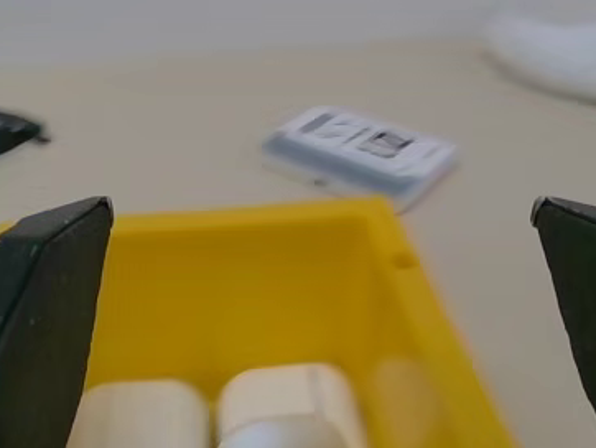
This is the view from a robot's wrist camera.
### Seen from the camera, which is farther off, the spot at (x=560, y=241) or the spot at (x=315, y=116)? Tell me briefly.
The spot at (x=315, y=116), it's more distant.

### From where this photo was taken, how far away is the spot at (x=563, y=205)? Tell me briefly.
0.099 m.

### How far back from the lens is the spot at (x=387, y=284)? Tell me briefly.
About 0.167 m.

### distance camera the spot at (x=288, y=157)
Tell me briefly.
About 0.342 m from the camera.

### What's the distance from my viewpoint to the spot at (x=213, y=401)? Tell me briefly.
Estimated at 0.199 m.

### How far is the spot at (x=252, y=150) from where the picture was taken? Tell me briefly.
0.348 m.

